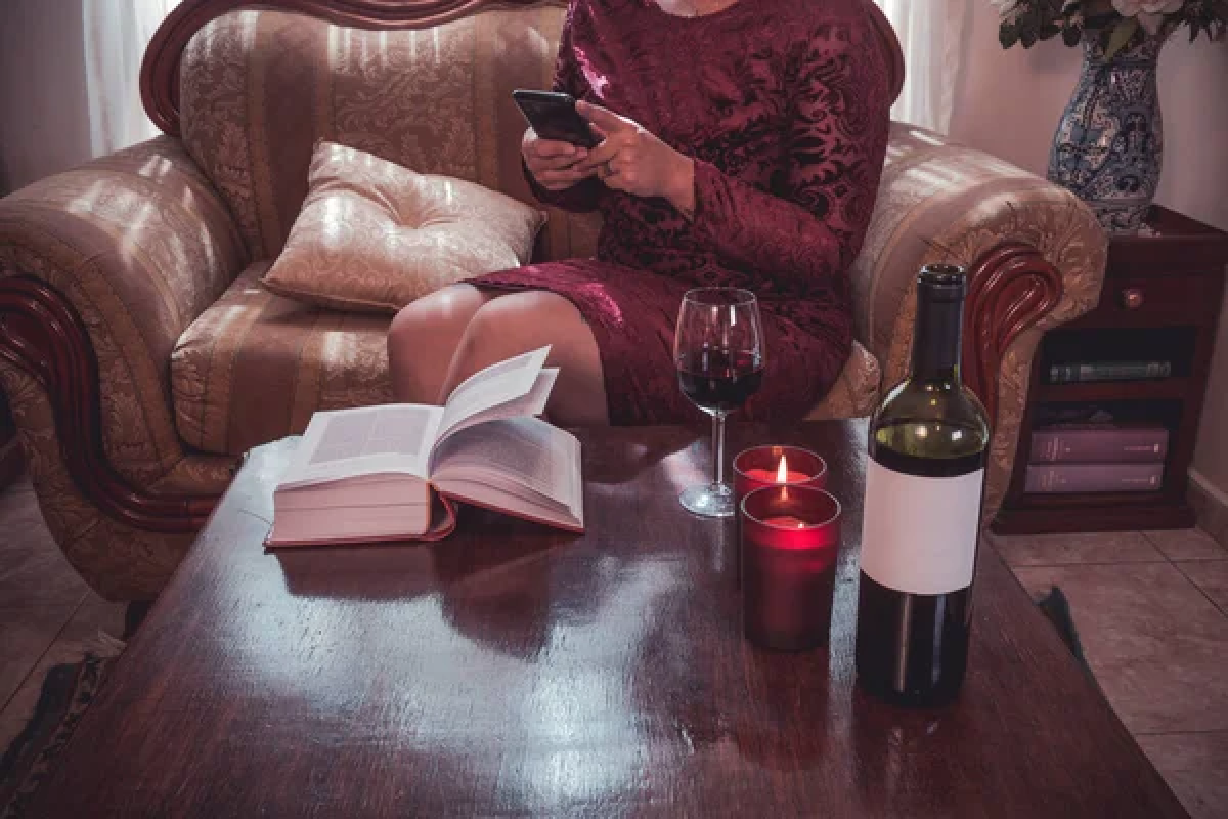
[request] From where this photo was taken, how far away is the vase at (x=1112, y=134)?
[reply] Roughly 93.4 in.
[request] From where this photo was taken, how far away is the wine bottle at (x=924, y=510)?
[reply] Roughly 46.5 in.
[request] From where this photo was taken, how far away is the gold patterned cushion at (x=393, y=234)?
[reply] Roughly 93.2 in.
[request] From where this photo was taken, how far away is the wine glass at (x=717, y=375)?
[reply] Roughly 58.6 in.
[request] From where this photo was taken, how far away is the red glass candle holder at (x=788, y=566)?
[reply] Roughly 50.7 in.
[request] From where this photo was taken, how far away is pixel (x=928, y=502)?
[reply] Roughly 46.3 in.
